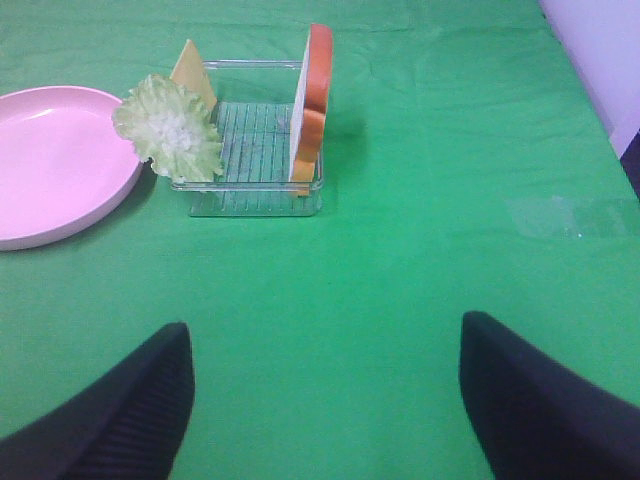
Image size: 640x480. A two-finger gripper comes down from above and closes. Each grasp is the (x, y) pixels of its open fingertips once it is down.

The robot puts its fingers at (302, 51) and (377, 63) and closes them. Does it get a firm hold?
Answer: No

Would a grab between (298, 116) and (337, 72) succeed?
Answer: No

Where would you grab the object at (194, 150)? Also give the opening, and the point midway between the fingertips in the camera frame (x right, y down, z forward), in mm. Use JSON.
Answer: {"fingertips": [[295, 83], [343, 97]], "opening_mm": 45, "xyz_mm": [-1, -111, 423]}

